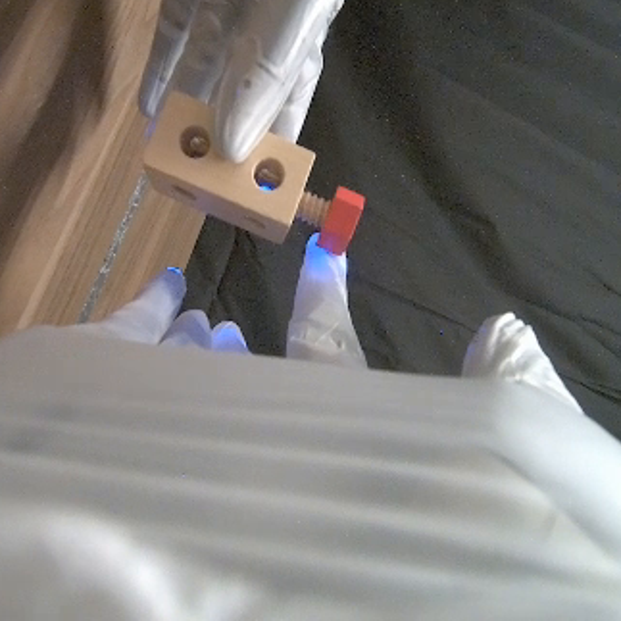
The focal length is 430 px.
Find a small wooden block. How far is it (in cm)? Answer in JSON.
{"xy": [208, 181], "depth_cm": 16.1}
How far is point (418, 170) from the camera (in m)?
0.71
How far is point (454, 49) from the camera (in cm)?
78.2
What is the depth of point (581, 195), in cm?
74.6
